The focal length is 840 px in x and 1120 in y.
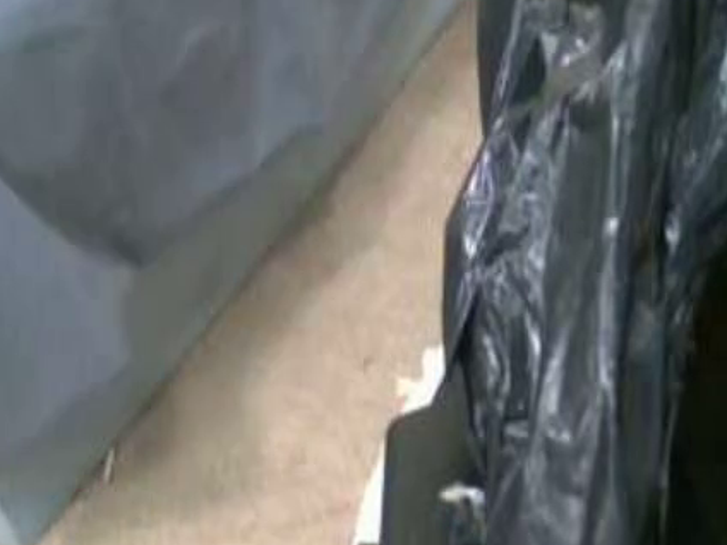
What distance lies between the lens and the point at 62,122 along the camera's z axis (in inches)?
19.36

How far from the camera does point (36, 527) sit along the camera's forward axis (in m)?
0.602

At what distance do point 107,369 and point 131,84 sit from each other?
133mm

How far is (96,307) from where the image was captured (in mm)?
489

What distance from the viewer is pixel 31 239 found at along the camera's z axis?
1.510 ft

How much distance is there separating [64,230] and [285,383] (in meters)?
0.230

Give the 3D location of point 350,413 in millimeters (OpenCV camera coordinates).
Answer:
(-8, 83, 647)

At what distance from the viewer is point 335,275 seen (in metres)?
0.756

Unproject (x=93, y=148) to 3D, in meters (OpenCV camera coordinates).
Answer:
(-0.157, -0.053, 0.515)

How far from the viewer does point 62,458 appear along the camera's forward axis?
0.607m

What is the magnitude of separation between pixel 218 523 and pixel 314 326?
16.9cm

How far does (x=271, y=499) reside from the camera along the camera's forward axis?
604mm

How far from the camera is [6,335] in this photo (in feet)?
1.531

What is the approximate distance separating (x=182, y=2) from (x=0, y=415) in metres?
0.226

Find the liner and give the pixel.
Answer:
[609, 206]
